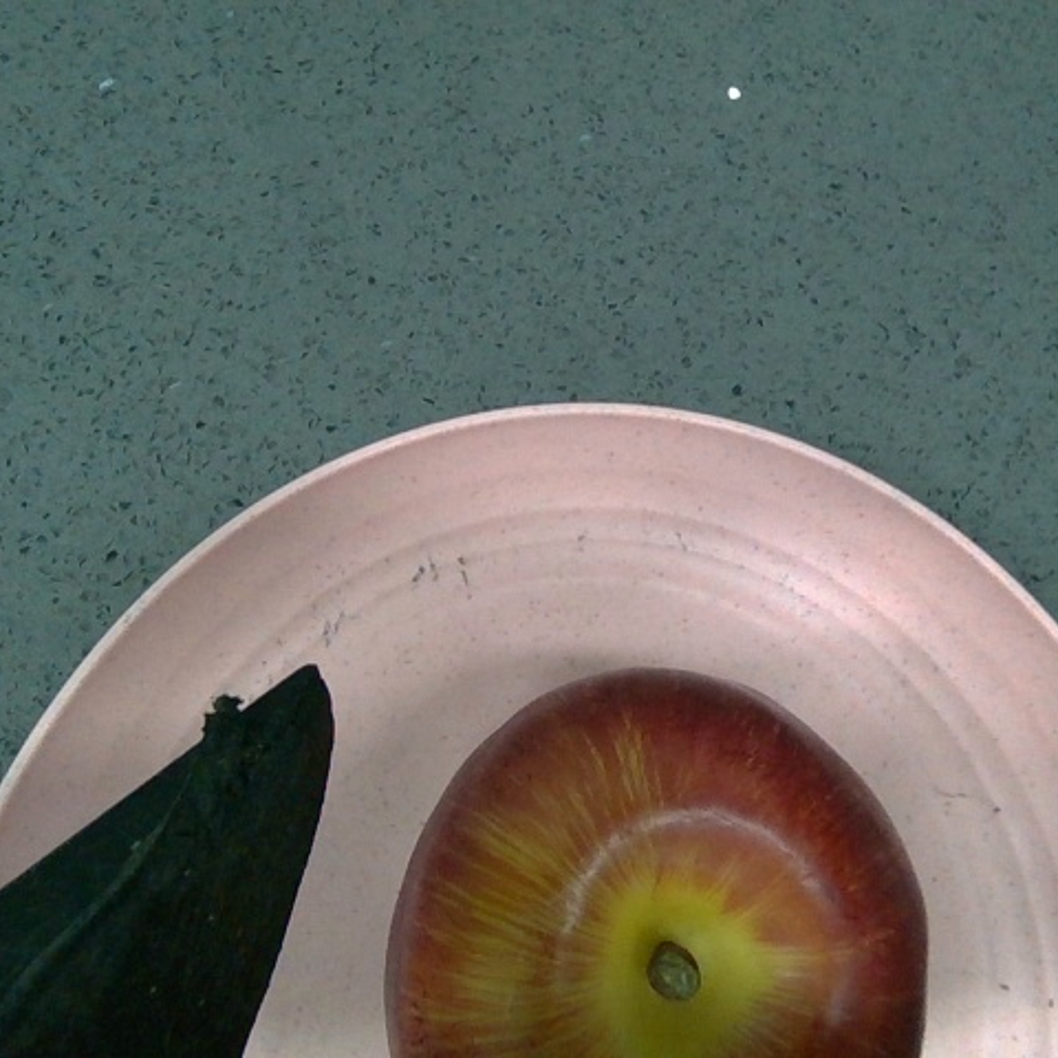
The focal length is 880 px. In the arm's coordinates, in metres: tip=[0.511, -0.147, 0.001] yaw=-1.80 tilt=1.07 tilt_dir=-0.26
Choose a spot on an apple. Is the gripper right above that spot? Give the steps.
Apple: at (651, 871)
Where the gripper would land: (680, 744)
Offset right in the picture ≈ -0.004 m
Offset up in the picture ≈ -0.015 m
Picture right, in the arm's axes = (cos(yaw), sin(yaw)) = (cos(-1.80), sin(-1.80)) = (-0.227, -0.974)
Picture up, in the arm's axes = (-sin(yaw), cos(yaw)) = (0.974, -0.227)
Move = offset right · picture right + offset up · picture up = -0.004 · (-0.227, -0.974) + (-0.015) · (0.974, -0.227) = (-0.014, 0.007) m
New position = tip + move = (0.511, -0.147) + (-0.014, 0.007) = (0.497, -0.140) m
Length of the move = √((-0.014)² + 0.007²) = 0.016 m
Lined up (within 0.02 m)? 0.016 < 0.02, so yes
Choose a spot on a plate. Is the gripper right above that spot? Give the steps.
Plate: at (470, 563)
Where the gripper would land: (680, 744)
Offset right in the picture ≈ -0.036 m
Offset up in the picture ≈ 0.057 m
Picture right, in the arm's axes = (cos(yaw), sin(yaw)) = (cos(-1.80), sin(-1.80)) = (-0.227, -0.974)
Picture up, in the arm's axes = (-sin(yaw), cos(yaw)) = (0.974, -0.227)
Move = offset right · picture right + offset up · picture up = -0.036 · (-0.227, -0.974) + 0.057 · (0.974, -0.227) = (0.064, 0.022) m
New position = tip + move = (0.511, -0.147) + (0.064, 0.022) = (0.575, -0.125) m
Length of the move = √(0.064² + 0.022²) = 0.068 m
Lined up (within 0.02 m)? 0.068 ≥ 0.02, so no
